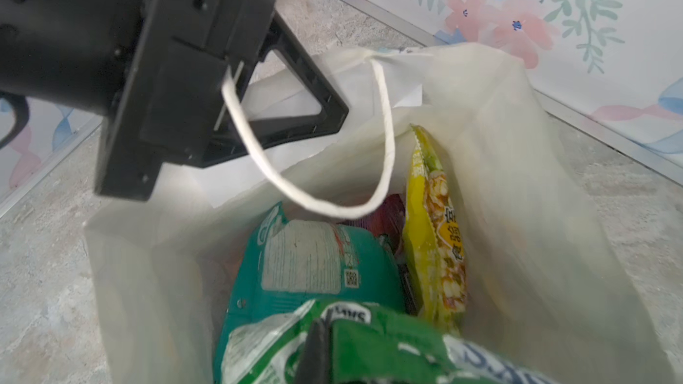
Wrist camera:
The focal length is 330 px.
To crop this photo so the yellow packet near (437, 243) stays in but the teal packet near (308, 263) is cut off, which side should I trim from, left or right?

left

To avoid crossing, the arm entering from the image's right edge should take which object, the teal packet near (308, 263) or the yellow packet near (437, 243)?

the yellow packet

